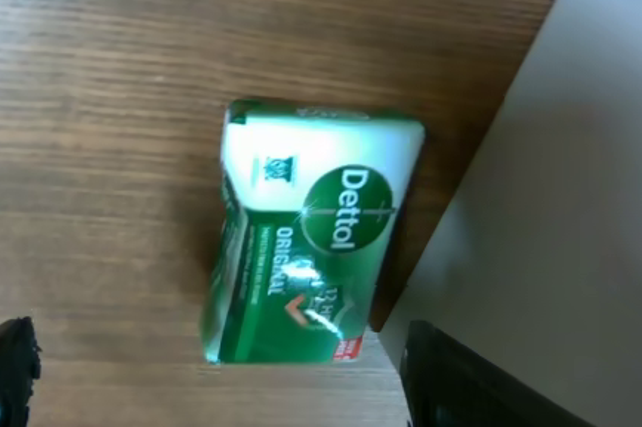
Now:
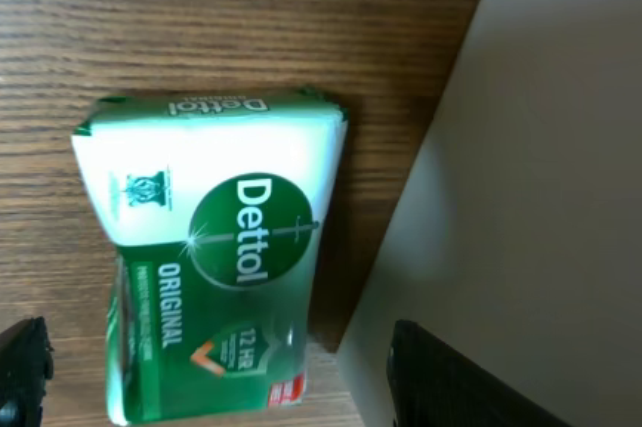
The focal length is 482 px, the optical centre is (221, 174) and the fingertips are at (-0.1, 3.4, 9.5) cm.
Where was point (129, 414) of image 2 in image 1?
[223, 353]
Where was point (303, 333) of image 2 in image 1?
[370, 299]
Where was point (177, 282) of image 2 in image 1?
[288, 243]
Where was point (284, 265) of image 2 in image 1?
[367, 239]
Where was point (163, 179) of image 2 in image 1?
[292, 162]
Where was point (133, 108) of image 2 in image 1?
[272, 108]
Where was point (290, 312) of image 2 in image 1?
[364, 278]
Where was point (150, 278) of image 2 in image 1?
[269, 237]
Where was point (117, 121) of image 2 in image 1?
[264, 117]
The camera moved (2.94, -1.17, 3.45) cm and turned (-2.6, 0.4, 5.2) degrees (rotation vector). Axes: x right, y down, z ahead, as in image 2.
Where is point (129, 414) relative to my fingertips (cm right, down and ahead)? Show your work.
Match in image 1: (223, 353)
Lens distortion: small
With the camera's turn undone = (223, 353) rotated by (2.6, -0.4, -5.2) degrees = (235, 328)
Shift in x = 235 − 129 = 106 px
Pixels from centre = 235 − 221 = 14 px
Depth = (focal length × move right − pixels from centre × move ahead) / shift = (482 × 2.94 − 14 × 3.45) / 106 = (1417.08 − 48.3) / 106 = 1368.78 / 106 = 12.9 cm
Right of the camera = (x − centre x) × depth / focal length = (129 − 221) × 12.9 / 482 = -2.5 cm
Down from the camera = (y − centre y) × depth / focal length = (414 − 174) × 12.9 / 482 = 6.4 cm
Offset = (right, down, depth) − fingertips = (-2.5, 6.4, 12.9) − (-0.1, 3.4, 9.5) = (-2.4, 3.0, 3.4) cm
Is that point where the fingertips would close? no
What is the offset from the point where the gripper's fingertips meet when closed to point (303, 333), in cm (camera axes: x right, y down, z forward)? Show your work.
Match in image 1: (370, 299)
Lens distortion: small
With the camera's turn undone = (370, 299) rotated by (2.6, -0.4, -5.2) degrees = (374, 262)
Shift in x = 374 − 303 = 71 px
Pixels from centre = 374 − 221 = 153 px
Depth = (focal length × move right − pixels from centre × move ahead) / shift = (482 × 2.94 − 153 × 3.45) / 71 = (1417.08 − 527.85) / 71 = 889.23 / 71 = 12.5 cm
Right of the camera = (x − centre x) × depth / focal length = (303 − 221) × 12.5 / 482 = 2.1 cm
Down from the camera = (y − centre y) × depth / focal length = (333 − 174) × 12.5 / 482 = 4.1 cm
Offset = (right, down, depth) − fingertips = (2.1, 4.1, 12.5) − (-0.1, 3.4, 9.5) = (2.2, 0.7, 3.0) cm
Is that point where the fingertips would close? no
